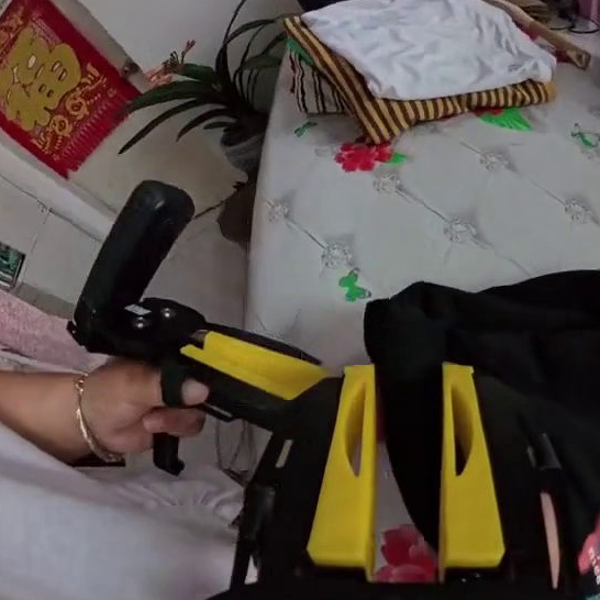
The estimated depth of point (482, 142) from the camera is 338 mm.
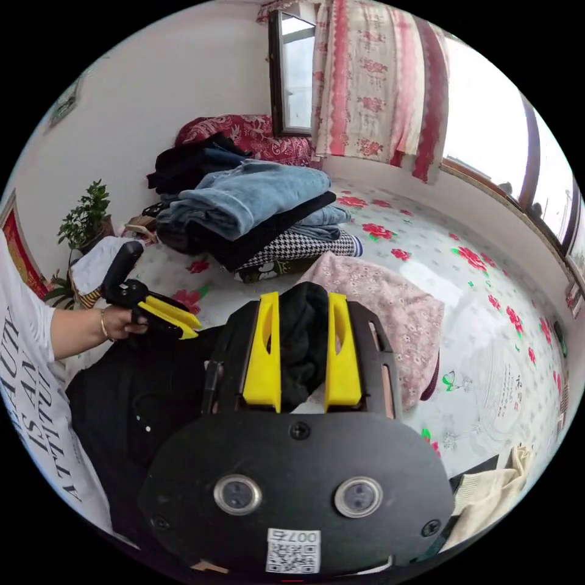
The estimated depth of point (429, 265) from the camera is 512 mm.
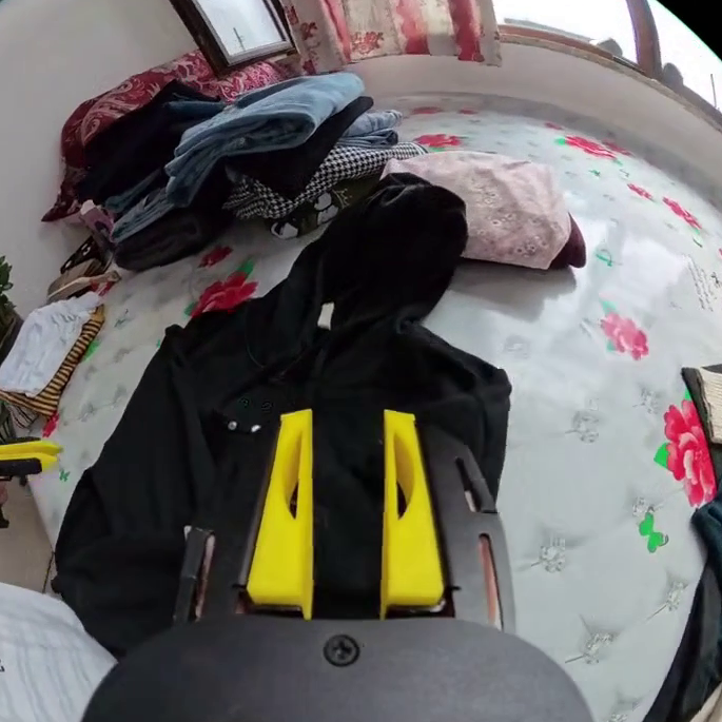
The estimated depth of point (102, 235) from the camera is 894 mm.
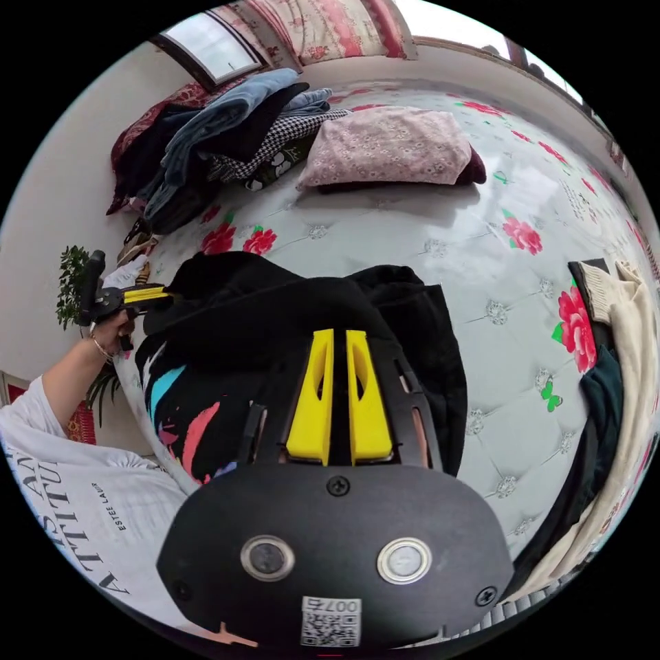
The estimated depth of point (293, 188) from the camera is 365 mm.
